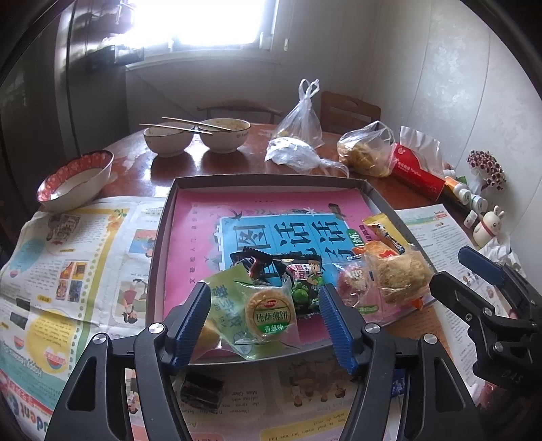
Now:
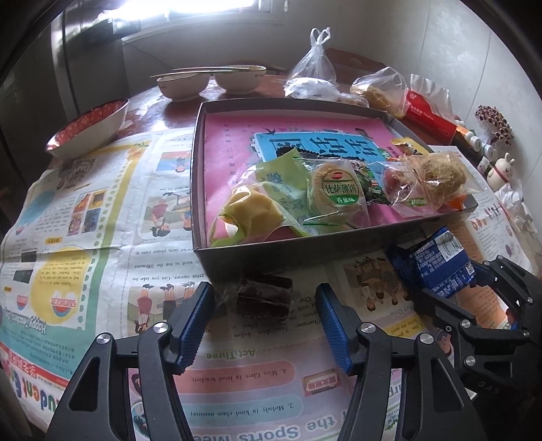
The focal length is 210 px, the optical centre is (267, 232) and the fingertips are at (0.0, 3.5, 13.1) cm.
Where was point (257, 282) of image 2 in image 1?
[194, 384]
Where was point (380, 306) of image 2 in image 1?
[307, 402]
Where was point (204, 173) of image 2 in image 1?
[166, 269]
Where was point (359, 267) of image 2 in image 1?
[293, 369]
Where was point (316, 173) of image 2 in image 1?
[250, 302]
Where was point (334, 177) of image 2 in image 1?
[267, 305]
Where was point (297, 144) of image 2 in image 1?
[259, 234]
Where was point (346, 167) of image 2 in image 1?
[282, 293]
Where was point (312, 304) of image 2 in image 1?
[243, 398]
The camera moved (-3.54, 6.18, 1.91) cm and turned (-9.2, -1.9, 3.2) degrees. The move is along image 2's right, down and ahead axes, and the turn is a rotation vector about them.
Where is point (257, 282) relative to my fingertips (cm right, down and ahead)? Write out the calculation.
Match in image 1: (194, 384)
Lens distortion: too large to triangulate
Depth by eye ≈ 10.6 cm
Right of the camera = (x - centre x) × depth / focal length = (257 - 267) × 10.6 / 210 = -0.5 cm
Down from the camera = (y - centre y) × depth / focal length = (282 - 232) × 10.6 / 210 = 2.5 cm
Offset = (right, down, depth) - fingertips = (-0.5, 2.5, 10.6) - (0.0, 3.5, 13.1) = (-0.5, -1.0, -2.5) cm
Between the fingers? maybe
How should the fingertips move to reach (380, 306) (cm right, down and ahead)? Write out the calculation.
Match in image 1: (307, 402)
Lens distortion: large, but it mostly cancels out here
Corrected for the turn = (307, 402) rotated by (9.2, 1.9, -3.2) degrees = (317, 351)
Shift in x = 317 - 380 = -63 px
Pixels from centre = 317 - 267 = 50 px
Depth = (focal length × move right - pixels from centre × move ahead) / shift = (210 × (-3.54) - 50 × 1.91) / (-63) = (-743.4 - 95.5) / (-63) = -838.9 / (-63) = 13.3 cm
Right of the camera ≈ 8.5 cm
Down from the camera ≈ 5.5 cm
Offset = (right, down, depth) - fingertips = (8.5, 5.5, 13.3) - (0.0, 3.5, 13.1) = (8.5, 2.0, 0.2) cm
Between the fingers? no
